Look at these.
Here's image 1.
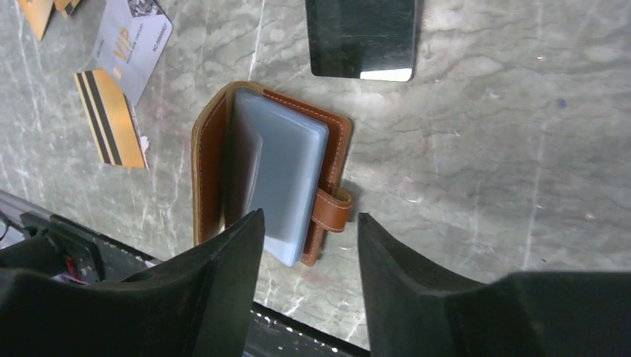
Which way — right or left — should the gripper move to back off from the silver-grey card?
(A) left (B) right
B

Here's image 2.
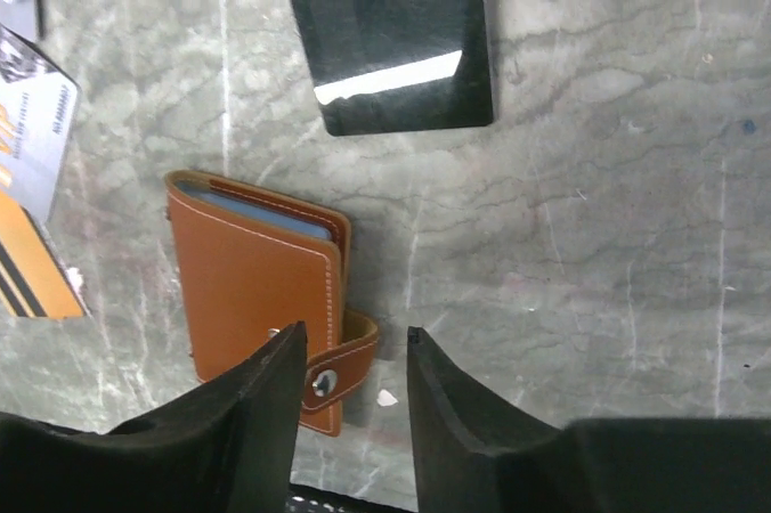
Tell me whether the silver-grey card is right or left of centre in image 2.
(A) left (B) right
A

